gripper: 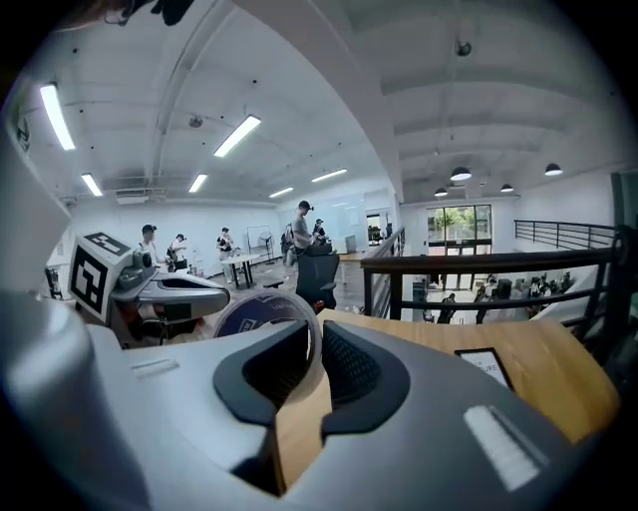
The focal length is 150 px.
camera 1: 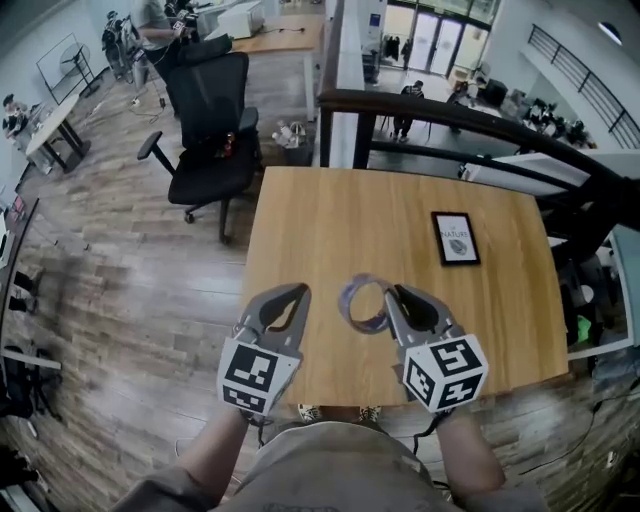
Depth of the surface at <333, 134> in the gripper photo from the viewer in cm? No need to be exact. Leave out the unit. 350
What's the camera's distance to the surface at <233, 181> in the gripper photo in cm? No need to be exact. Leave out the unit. 522
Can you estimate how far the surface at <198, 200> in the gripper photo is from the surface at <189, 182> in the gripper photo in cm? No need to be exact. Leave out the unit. 74
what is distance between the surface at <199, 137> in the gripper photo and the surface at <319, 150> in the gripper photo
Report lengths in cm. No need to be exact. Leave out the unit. 337
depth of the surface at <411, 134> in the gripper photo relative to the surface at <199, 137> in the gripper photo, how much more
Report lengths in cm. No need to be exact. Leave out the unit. 70
